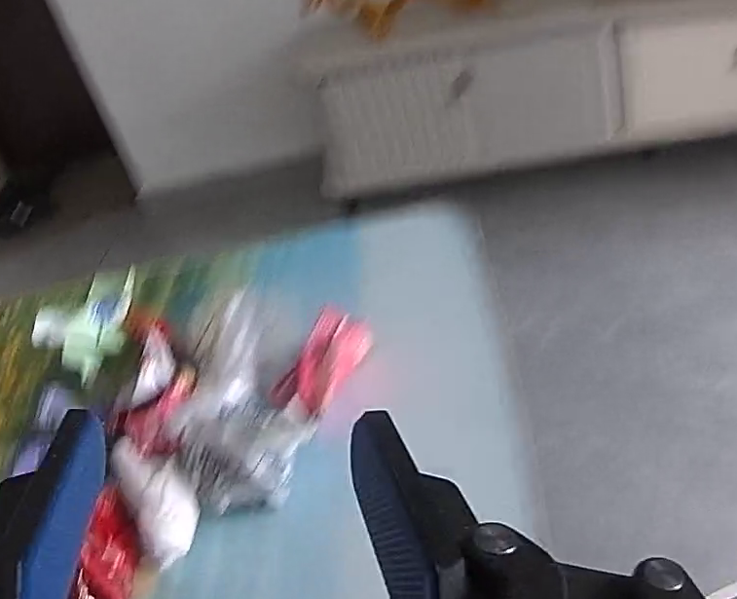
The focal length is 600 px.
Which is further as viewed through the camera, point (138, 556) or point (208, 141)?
point (208, 141)

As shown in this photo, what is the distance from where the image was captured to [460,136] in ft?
3.792

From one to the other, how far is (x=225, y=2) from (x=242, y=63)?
16.1cm

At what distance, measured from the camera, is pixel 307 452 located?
311 mm

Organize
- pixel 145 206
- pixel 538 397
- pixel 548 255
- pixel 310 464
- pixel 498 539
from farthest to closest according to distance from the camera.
pixel 145 206 > pixel 548 255 > pixel 538 397 > pixel 310 464 > pixel 498 539

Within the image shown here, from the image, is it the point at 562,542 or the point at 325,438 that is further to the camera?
the point at 562,542

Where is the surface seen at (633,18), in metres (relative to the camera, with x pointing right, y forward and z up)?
(0.537, 0.983, 0.512)

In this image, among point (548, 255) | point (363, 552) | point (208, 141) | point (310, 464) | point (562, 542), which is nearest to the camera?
point (363, 552)

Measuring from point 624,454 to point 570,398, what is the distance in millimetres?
127

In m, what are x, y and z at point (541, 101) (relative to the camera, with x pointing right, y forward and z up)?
(0.355, 1.104, 0.375)

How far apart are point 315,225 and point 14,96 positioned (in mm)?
1576

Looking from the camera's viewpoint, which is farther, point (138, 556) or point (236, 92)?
point (236, 92)

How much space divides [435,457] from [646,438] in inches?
23.88

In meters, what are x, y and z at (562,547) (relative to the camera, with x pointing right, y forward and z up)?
(0.255, 0.680, -0.304)

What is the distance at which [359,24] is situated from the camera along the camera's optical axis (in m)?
1.141

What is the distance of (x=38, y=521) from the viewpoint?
0.244ft

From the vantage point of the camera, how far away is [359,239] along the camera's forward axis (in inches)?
17.58

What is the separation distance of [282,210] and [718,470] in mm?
1126

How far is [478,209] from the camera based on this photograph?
1258 mm

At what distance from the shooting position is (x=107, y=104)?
56.09 inches

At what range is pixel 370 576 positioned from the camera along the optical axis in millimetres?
249

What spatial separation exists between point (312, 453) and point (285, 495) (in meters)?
0.027

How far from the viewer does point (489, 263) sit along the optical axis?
43.97 inches
